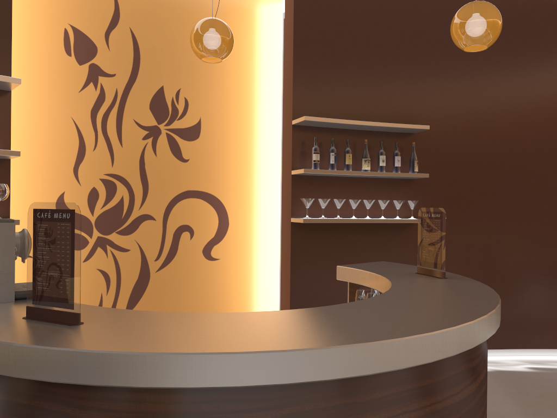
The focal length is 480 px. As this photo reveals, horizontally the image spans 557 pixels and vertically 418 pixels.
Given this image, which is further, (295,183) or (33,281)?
(295,183)

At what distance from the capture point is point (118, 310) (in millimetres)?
1863

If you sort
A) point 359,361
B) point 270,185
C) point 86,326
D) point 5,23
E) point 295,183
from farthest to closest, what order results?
point 270,185
point 295,183
point 5,23
point 86,326
point 359,361

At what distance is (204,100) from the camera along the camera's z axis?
15.3ft

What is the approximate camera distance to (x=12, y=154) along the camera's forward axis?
294cm

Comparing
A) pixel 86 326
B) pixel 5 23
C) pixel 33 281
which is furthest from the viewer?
pixel 5 23

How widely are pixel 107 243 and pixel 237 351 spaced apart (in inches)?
126

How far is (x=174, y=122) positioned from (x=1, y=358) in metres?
3.35

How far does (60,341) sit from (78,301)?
22 cm

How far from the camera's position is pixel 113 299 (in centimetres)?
426

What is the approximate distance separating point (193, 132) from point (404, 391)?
353 centimetres

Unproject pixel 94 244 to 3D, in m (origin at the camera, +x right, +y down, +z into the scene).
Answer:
(-1.59, 0.30, 4.17)

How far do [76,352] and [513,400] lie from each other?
11.9 ft

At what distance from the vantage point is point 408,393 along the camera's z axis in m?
1.61

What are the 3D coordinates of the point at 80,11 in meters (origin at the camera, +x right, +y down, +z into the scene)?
(-1.68, -1.68, 4.09)

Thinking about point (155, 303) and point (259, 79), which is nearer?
point (155, 303)

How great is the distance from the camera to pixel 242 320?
1.72 meters

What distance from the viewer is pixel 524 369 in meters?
4.55

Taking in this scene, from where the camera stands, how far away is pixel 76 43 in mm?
4084

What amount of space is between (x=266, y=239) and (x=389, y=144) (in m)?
1.57

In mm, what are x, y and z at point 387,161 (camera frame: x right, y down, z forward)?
(1047, -457, 4631)

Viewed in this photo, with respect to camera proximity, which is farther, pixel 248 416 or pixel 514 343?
pixel 514 343

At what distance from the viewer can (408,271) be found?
311 cm
